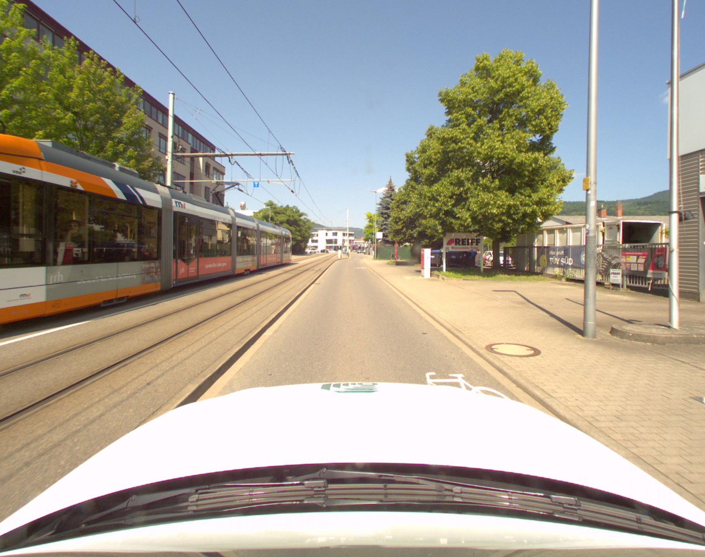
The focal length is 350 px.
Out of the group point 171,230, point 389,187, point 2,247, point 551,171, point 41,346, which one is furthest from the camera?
point 389,187

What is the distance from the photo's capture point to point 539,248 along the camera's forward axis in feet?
61.0

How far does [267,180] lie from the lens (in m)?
19.0

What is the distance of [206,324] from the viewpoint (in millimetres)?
6527

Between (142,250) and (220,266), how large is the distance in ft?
18.2

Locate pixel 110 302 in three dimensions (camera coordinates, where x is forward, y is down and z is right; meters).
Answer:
(7.92, 0.52, -5.52)

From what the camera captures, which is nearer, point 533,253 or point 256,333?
point 256,333

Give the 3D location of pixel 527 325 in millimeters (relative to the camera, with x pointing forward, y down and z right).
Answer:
(6854, 877, 3346)

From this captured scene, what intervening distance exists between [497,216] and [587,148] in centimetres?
1038

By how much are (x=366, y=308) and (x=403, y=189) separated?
24.8m

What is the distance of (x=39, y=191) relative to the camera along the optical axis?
239 inches

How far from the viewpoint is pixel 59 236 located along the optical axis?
20.6ft

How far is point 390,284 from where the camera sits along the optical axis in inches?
611

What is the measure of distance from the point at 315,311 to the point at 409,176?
24347 millimetres

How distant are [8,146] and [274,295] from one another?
6761mm

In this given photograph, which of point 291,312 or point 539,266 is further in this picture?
point 539,266

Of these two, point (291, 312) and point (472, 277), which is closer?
point (291, 312)

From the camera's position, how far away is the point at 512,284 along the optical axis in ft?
48.1

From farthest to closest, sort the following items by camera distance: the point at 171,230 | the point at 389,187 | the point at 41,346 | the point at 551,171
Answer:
the point at 389,187 > the point at 551,171 > the point at 171,230 > the point at 41,346

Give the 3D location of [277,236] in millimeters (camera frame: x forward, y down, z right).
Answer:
(26396, -3196, -5770)

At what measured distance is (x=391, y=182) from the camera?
54713 millimetres

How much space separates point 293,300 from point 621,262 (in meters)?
12.2

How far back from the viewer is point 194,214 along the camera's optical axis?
11905 millimetres
